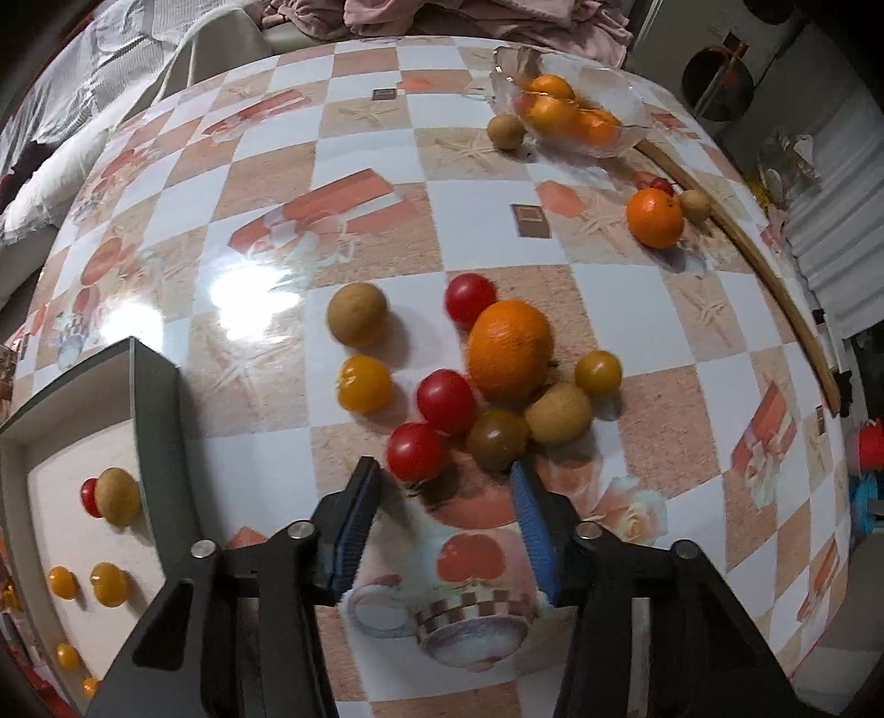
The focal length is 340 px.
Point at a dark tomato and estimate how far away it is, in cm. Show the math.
Location: (446, 402)
Opposite edges: (430, 374), (463, 431)
Span in the image = √((463 − 430)² + (431 − 374)²) = 66 px
Physical span ≈ 2.4 cm
Distance from the camera = focal length × physical span / span in the image = 340 × 2.4 / 66 = 12.4 cm
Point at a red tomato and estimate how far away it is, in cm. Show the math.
Location: (415, 452)
Opposite edges: (405, 423), (423, 480)
Span in the image = √((423 − 405)² + (480 − 423)²) = 60 px
Physical span ≈ 2.1 cm
Distance from the camera = focal length × physical span / span in the image = 340 × 2.1 / 60 = 11.9 cm
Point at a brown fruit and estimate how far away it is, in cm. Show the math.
Location: (357, 307)
Opposite edges: (347, 346), (366, 283)
Span in the image = √((366 − 347)² + (346 − 283)²) = 66 px
Physical span ≈ 2.5 cm
Distance from the camera = focal length × physical span / span in the image = 340 × 2.5 / 66 = 12.9 cm
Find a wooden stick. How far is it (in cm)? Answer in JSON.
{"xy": [685, 175], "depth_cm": 19.8}
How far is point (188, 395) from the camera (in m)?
0.127
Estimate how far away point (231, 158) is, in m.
0.173
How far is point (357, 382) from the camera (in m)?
0.119
